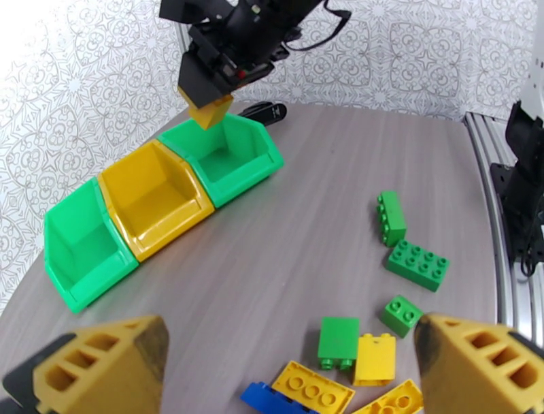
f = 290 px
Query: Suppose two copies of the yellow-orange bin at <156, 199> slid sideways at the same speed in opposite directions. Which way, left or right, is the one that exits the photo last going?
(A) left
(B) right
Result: (B)
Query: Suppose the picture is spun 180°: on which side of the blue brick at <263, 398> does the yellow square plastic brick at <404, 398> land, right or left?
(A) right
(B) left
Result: (B)
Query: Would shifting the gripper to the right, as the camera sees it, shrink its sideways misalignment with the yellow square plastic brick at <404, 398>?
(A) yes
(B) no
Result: (A)
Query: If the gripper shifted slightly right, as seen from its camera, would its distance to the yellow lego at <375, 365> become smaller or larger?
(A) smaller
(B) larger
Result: (A)
